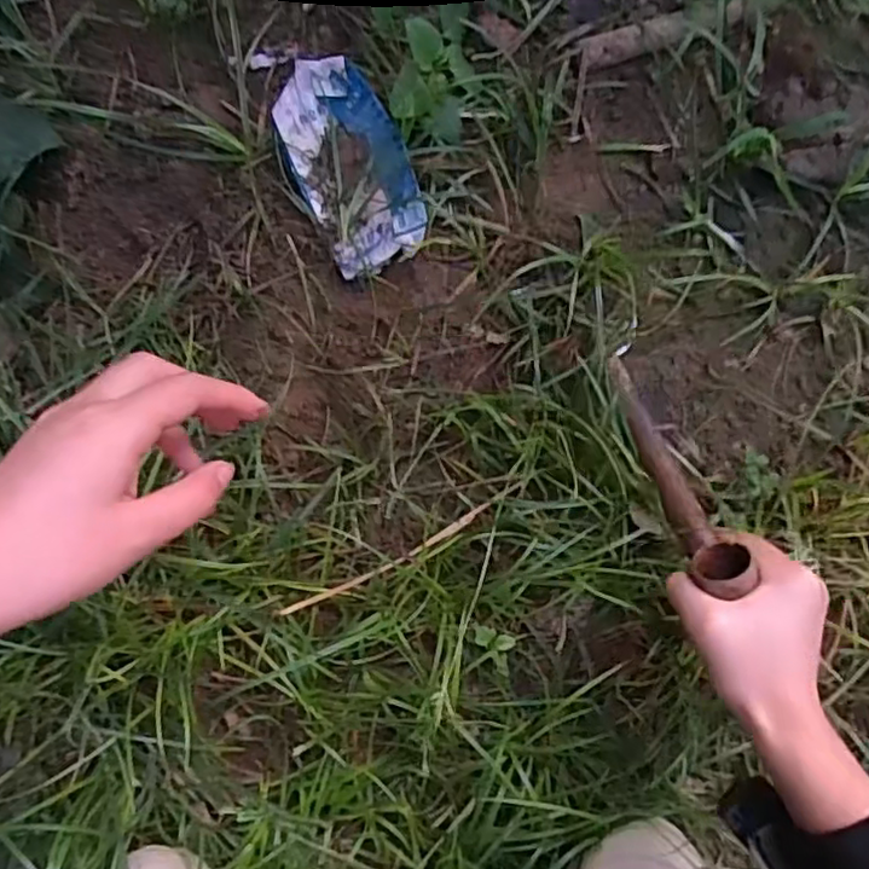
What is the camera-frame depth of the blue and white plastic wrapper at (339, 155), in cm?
52.9
